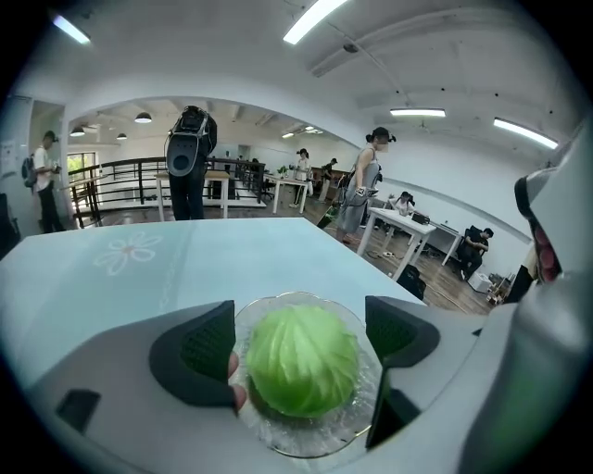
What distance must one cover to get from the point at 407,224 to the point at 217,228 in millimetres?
1322

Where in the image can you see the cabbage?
(301, 361)

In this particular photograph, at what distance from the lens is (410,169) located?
3105 millimetres

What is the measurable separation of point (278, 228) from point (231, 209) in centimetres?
254.7

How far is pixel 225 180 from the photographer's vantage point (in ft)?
5.563

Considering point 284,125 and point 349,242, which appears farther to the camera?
point 284,125

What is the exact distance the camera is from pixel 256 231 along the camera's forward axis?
388 mm

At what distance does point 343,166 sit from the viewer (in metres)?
4.794

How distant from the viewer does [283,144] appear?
5.122 m

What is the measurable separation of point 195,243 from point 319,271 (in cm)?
29.3

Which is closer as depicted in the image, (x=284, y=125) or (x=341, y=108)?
(x=341, y=108)

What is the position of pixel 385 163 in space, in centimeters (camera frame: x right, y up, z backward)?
(271.2, 221.5, -366.2)

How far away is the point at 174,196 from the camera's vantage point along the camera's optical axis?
1.277 meters

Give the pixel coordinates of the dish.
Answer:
(311, 445)

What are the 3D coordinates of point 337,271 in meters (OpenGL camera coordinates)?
(0.084, -0.080, -0.287)

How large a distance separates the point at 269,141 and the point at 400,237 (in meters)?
5.788

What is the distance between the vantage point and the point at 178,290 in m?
0.173

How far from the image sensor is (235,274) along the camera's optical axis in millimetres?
235

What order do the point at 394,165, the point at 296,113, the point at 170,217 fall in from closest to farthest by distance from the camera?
the point at 170,217 < the point at 296,113 < the point at 394,165
